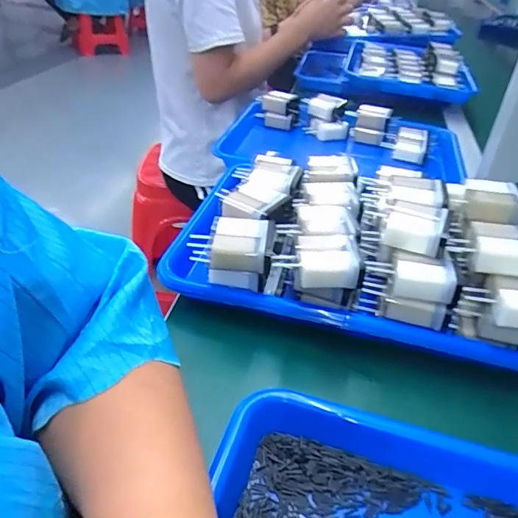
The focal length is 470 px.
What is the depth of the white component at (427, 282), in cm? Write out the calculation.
Endpoints: (392, 275), (457, 285)
Actual size ≈ 4.9 cm
Apparent size = √((457 − 392)² + (285 − 275)²) = 66 px
Distance from the camera = focal length × actual size / apparent size = 470 × 4.9 / 66 = 34.9 cm
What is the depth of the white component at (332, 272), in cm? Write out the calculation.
Endpoints: (298, 269), (360, 270)
Actual size ≈ 4.7 cm
Apparent size = √((360 − 298)² + (270 − 269)²) = 62 px
Distance from the camera = focal length × actual size / apparent size = 470 × 4.7 / 62 = 35.6 cm
